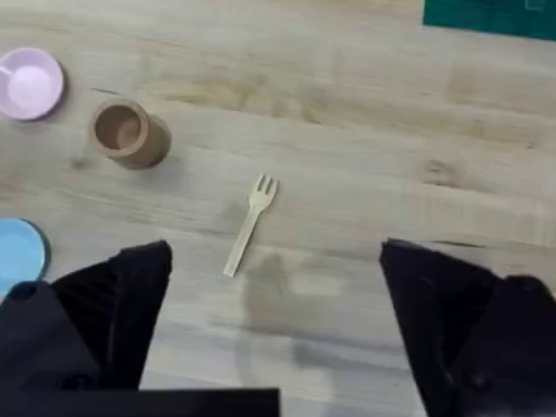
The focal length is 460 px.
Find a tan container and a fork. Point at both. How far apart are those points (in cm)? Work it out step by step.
Tan container: pixel (129, 136), depth ≈ 47.1 cm
Fork: pixel (265, 188), depth ≈ 48.2 cm
Gap across the image ≈ 14.8 cm
Depth gap = 48.2 − 47.1 = 1.1 cm
Total distance = √(gap across the image² + depth gap²) = √(14.8² + 1.1²) = 14.8 cm
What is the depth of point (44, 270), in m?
0.47
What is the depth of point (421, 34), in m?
0.50
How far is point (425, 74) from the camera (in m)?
0.50
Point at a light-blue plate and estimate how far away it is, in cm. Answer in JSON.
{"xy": [8, 253], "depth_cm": 47.7}
